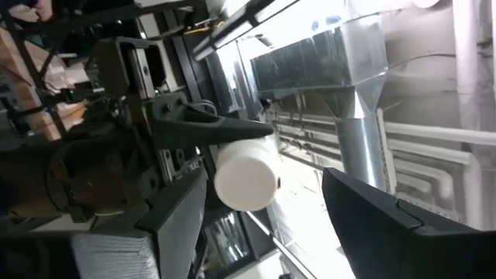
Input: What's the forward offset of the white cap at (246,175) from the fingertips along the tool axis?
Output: approximately 2.4 centimetres
